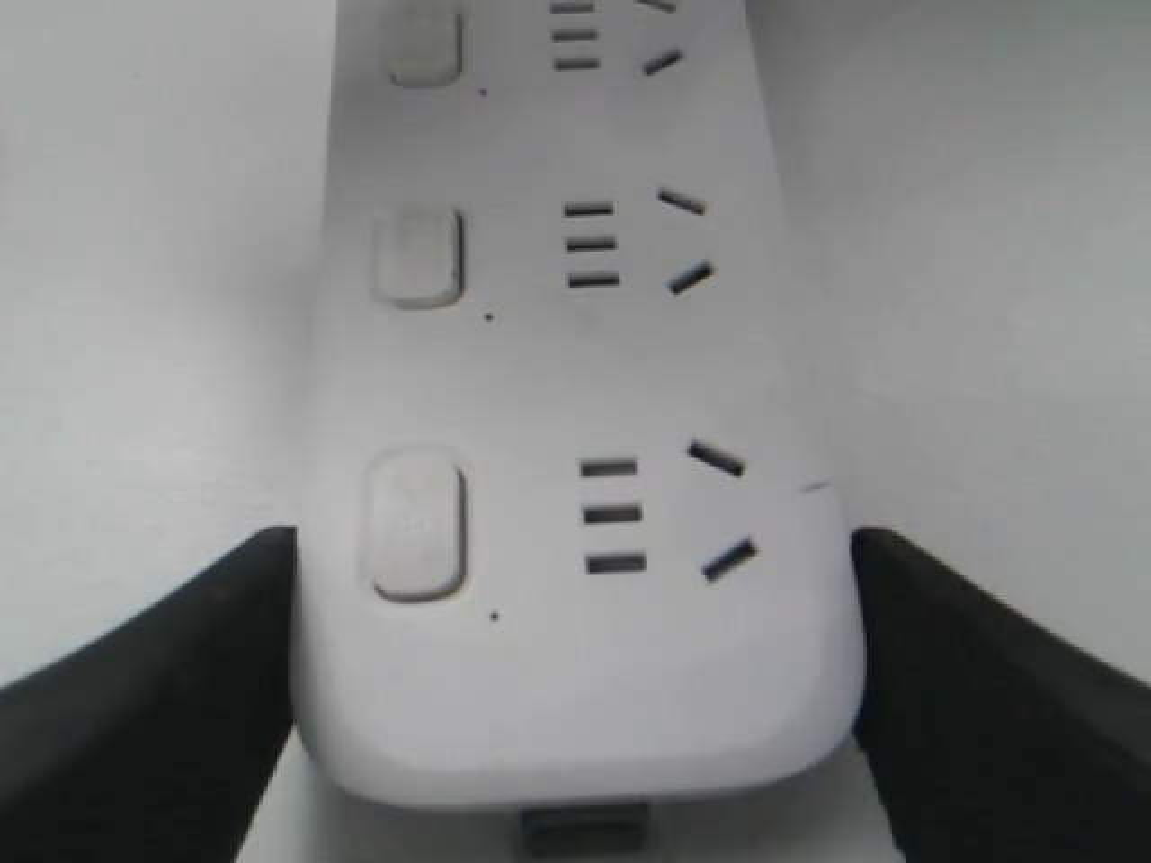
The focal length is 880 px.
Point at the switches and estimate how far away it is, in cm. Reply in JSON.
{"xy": [414, 525], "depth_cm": 10.7}
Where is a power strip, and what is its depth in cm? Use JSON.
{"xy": [578, 666], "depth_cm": 10.0}
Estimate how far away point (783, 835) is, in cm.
12.4
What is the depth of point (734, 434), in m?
0.112
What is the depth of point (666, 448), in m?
0.111
